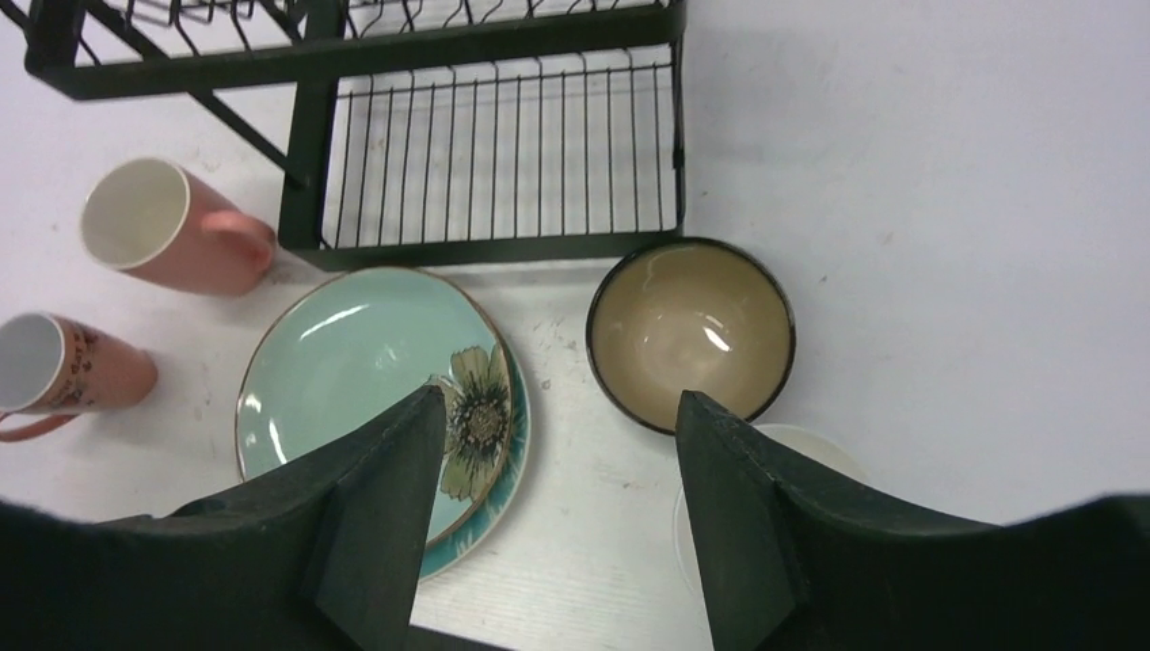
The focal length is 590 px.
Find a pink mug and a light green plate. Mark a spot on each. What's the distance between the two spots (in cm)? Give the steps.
Pink mug: at (193, 261), depth ≈ 40.0 cm
Light green plate: at (385, 332), depth ≈ 42.6 cm
Offset in the image plane ≈ 13.5 cm
Depth offset = 42.6 - 40.0 = 2.6 cm
Distance = √(offset in the image plane² + depth offset²) = √(13.5² + 2.6²) = 13.7 cm
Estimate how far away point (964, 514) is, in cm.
36.7
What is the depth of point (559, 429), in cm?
41.6
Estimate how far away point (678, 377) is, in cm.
40.4
